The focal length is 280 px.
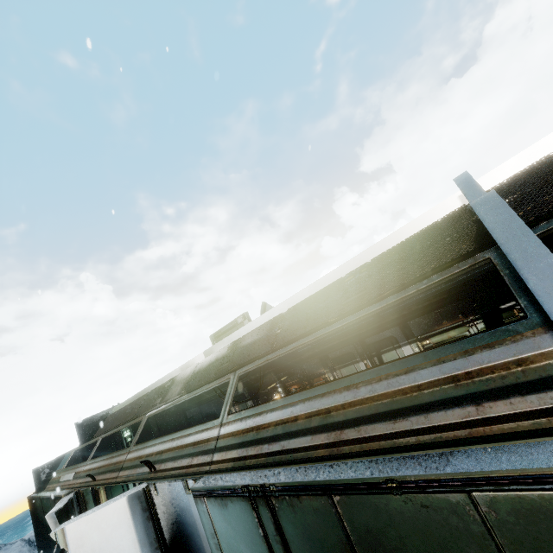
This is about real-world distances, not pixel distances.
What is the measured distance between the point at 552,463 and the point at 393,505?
0.87 m

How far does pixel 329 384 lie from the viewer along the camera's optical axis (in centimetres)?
266

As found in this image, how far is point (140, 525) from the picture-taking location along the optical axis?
3955 mm

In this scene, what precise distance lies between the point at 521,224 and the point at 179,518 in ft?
16.2

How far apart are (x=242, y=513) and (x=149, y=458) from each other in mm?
3166

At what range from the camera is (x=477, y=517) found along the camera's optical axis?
1383mm

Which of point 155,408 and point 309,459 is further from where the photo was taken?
point 155,408

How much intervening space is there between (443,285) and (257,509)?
932 cm

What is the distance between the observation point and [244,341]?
6266mm

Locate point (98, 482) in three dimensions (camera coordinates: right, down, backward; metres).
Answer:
(-4.02, 4.64, -6.23)

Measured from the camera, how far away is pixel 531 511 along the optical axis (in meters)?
1.25

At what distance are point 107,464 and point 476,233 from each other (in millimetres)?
8554

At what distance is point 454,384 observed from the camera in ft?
6.01

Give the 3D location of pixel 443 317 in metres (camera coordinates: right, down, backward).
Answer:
(5.30, 1.30, -8.77)

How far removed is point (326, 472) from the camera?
6.69ft

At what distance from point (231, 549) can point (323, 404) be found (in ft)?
5.74

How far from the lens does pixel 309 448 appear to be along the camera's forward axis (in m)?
2.41

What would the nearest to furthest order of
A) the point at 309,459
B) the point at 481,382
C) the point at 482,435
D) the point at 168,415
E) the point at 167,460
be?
the point at 482,435 → the point at 481,382 → the point at 309,459 → the point at 167,460 → the point at 168,415

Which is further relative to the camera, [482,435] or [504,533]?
[482,435]

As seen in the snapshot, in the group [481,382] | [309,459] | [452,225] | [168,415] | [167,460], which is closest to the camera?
[481,382]

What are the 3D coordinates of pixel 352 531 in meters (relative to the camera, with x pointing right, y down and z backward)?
(0.50, 1.71, -1.85)

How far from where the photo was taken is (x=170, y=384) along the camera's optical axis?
8477 millimetres

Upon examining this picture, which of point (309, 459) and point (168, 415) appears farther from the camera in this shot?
point (168, 415)
